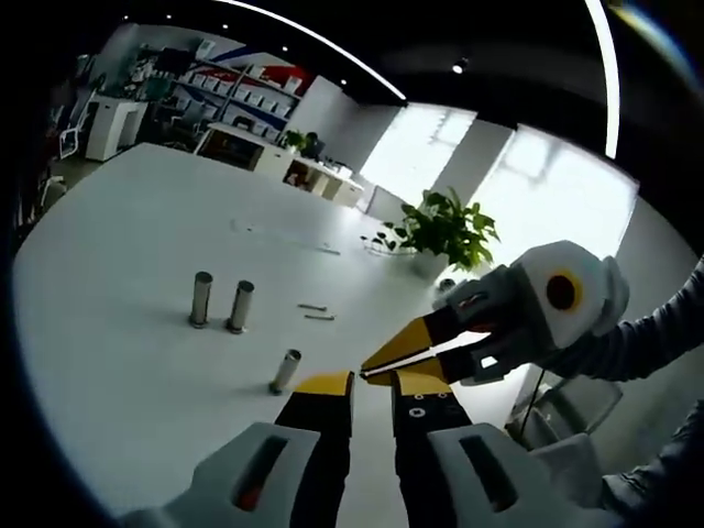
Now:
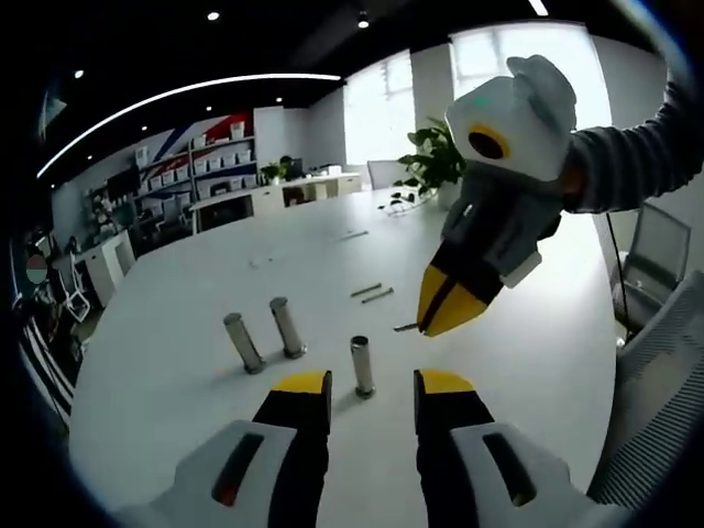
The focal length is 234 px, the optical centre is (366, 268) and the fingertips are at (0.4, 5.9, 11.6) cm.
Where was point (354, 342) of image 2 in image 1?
[291, 354]
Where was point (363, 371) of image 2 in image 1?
[283, 376]
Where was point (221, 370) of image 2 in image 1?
[168, 310]
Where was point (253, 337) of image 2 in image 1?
[210, 298]
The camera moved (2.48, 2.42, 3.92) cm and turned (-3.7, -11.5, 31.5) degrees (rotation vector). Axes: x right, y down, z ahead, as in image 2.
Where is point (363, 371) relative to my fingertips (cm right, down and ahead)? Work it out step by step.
In image 1: (283, 376)
Lens distortion: large, but it has little effect on this depth
Corrected for the turn = (283, 376) rotated by (3.7, 11.5, -31.5) degrees = (392, 370)
Shift in x = 392 - 363 = 29 px
Pixels from centre = 392 - 366 = 26 px
Depth = (focal length * move right - pixels from centre * move ahead) / shift = (234 * 2.48 - 26 * 3.92) / 29 = (580.32 - 101.92) / 29 = 478.4 / 29 = 16.5 cm
Right of the camera ~ -0.3 cm
Down from the camera ~ 7.8 cm
Offset = (right, down, depth) - fingertips = (-0.3, 7.8, 16.5) - (0.4, 5.9, 11.6) = (-0.7, 1.9, 4.9) cm
Between the fingers? no
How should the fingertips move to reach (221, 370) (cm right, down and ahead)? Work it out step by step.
In image 1: (168, 310)
Lens distortion: too large to triangulate
Depth by eye ~ 19.8 cm
Right of the camera ~ -15.6 cm
Down from the camera ~ 10.9 cm
Offset = (right, down, depth) - fingertips = (-15.6, 10.9, 19.8) - (0.4, 5.9, 11.6) = (-16.0, 5.0, 8.2) cm
Between the fingers? no
